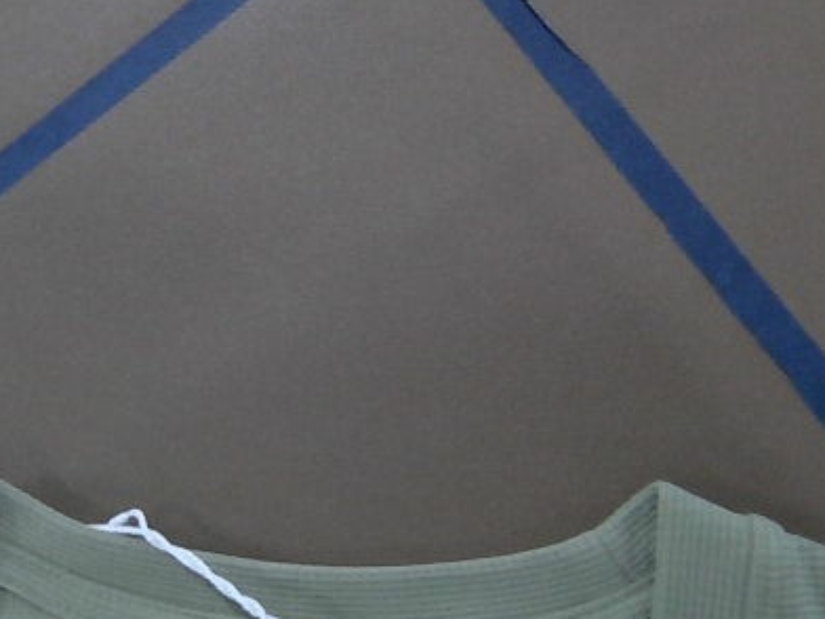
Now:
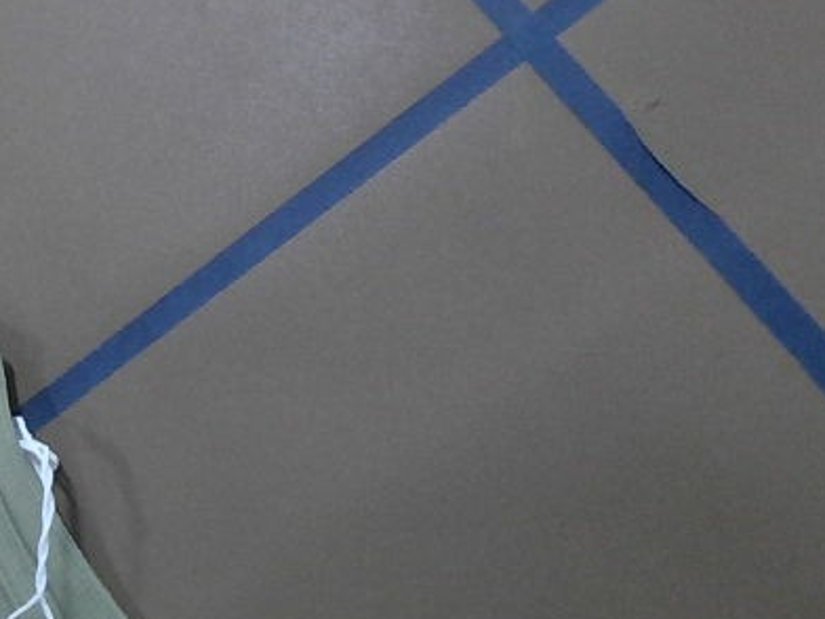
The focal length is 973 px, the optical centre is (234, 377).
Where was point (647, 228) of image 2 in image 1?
[513, 79]
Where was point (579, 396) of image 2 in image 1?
[437, 264]
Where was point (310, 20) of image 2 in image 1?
out of view
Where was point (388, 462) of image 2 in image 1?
[235, 336]
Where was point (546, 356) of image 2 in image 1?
[403, 220]
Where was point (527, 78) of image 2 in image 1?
out of view
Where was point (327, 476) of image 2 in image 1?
[170, 353]
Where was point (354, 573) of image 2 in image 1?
[197, 455]
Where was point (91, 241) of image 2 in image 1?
out of view
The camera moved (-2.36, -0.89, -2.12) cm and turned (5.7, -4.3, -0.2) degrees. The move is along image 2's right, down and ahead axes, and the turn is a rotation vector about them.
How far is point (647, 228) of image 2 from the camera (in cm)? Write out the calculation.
In image 1: (513, 79)
Lens distortion: small
With the camera's turn undone = (513, 79) rotated by (-5.7, 4.3, 0.2) degrees = (587, 177)
Disparity in x = 587 - 647 = -60 px
Pixels from centre = 587 - 234 = 353 px
Depth = (focal length · move right - pixels from centre · move ahead) / disparity = (973 · (-2.36) - 353 · (-2.12)) / (-60) = (-2296.28 - (-748.36)) / (-60) = -1547.92 / (-60) = 25.8 cm
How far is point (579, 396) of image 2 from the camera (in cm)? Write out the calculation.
In image 1: (437, 264)
Lens distortion: small
With the camera's turn undone = (437, 264) rotated by (-5.7, 4.3, 0.2) degrees = (513, 361)
Disparity in x = 513 - 579 = -66 px
Pixels from centre = 513 - 234 = 279 px
Depth = (focal length · move right - pixels from centre · move ahead) / disparity = (973 · (-2.36) - 279 · (-2.12)) / (-66) = (-2296.28 - (-591.48)) / (-66) = -1704.8 / (-66) = 25.8 cm
